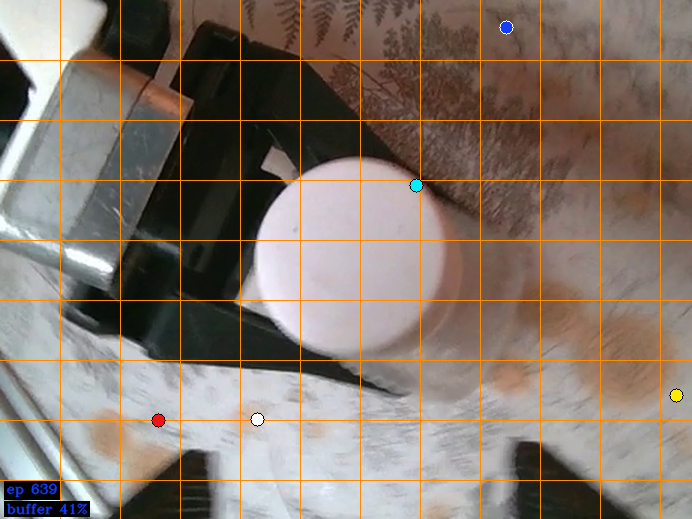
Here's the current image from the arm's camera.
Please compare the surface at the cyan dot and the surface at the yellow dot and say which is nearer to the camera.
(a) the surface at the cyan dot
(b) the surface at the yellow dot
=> (a)
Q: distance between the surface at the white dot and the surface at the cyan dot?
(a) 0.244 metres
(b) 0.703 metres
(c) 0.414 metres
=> (a)
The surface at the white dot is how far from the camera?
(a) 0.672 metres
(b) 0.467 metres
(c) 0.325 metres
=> (c)
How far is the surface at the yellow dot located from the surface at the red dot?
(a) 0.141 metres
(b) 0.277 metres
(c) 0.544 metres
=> (b)
